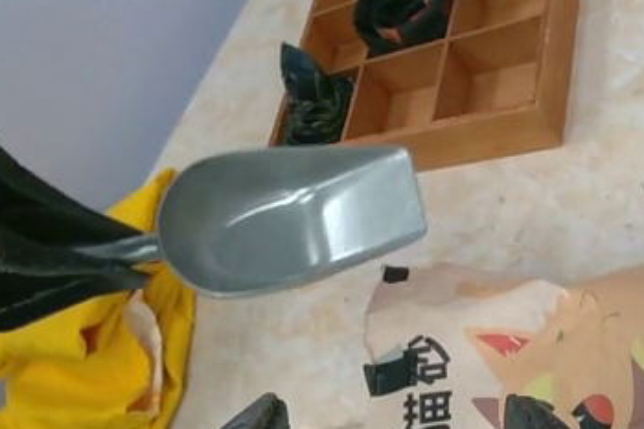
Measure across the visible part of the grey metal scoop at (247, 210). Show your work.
Physical size ≈ 7.7 cm
Edge pixels: (238, 151), (261, 291)
Apparent size = √((261 - 238)² + (291 - 151)²) = 142 px
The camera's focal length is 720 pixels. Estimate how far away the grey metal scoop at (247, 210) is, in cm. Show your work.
Depth = focal length · physical size / apparent size = 720 · 7.7 / 142 = 39.0 cm
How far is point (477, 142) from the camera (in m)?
0.544
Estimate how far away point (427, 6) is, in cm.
58.0
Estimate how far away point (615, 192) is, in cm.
49.1
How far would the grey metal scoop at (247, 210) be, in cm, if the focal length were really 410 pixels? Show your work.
Depth = focal length · physical size / apparent size = 410 · 7.7 / 142 = 22.2 cm
